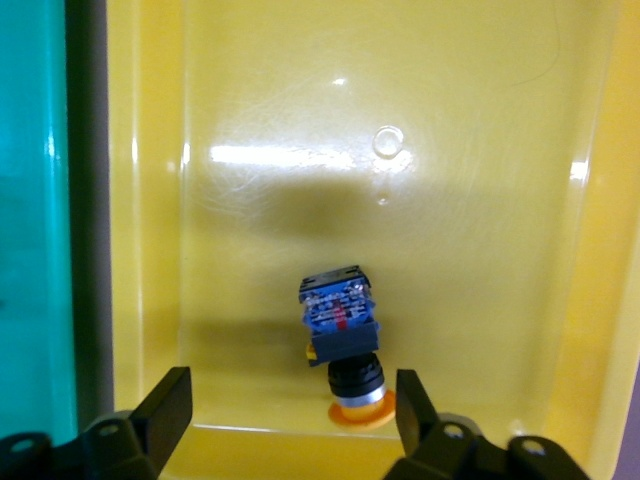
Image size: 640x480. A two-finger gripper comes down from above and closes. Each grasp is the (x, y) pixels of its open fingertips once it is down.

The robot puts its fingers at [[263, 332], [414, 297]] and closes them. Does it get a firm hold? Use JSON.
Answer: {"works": true}

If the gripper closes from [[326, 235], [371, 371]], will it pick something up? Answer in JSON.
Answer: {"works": true}

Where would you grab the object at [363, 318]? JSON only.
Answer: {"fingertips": [[284, 322], [391, 296]]}

